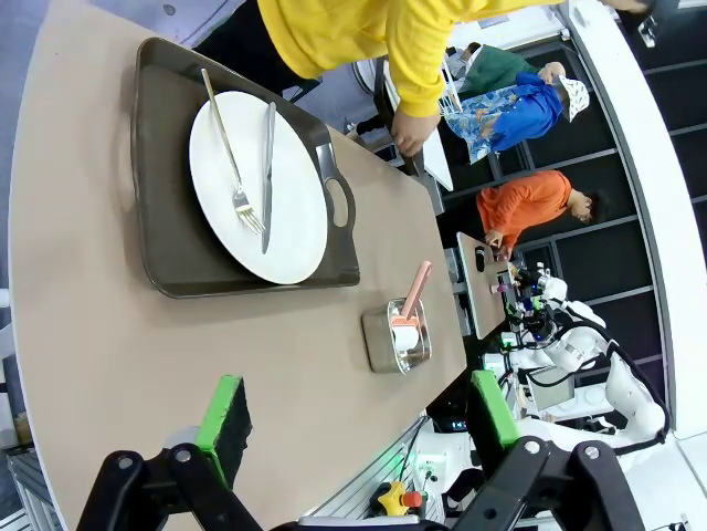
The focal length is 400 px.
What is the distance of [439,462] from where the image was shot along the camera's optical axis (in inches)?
40.33

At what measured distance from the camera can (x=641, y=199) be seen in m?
3.43

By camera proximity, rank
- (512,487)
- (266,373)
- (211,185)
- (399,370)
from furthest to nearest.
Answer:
(399,370) → (266,373) → (211,185) → (512,487)

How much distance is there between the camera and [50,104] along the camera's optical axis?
256 mm

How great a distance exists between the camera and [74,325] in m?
0.26

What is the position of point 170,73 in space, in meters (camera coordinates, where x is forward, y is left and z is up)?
(0.388, 0.208, 0.226)

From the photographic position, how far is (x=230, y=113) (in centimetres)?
45.3

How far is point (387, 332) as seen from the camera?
63.2 centimetres

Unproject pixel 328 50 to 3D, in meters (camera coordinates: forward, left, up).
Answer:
(0.747, 0.049, 0.458)

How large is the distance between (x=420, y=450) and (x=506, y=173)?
4040 millimetres

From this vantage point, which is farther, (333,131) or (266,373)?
(333,131)

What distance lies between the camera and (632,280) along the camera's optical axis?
3630mm

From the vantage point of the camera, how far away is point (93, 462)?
236 millimetres

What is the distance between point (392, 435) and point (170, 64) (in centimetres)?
66.3

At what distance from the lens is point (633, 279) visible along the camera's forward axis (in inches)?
142.65

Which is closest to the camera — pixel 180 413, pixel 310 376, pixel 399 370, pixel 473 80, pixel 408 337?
pixel 180 413

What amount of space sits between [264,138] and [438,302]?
713mm

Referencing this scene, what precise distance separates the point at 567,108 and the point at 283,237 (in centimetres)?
199.1

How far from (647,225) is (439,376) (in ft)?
12.70

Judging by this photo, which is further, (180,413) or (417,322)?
(417,322)

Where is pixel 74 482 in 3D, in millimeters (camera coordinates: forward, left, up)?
(215, 205, -156)

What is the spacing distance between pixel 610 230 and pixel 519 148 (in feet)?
4.63
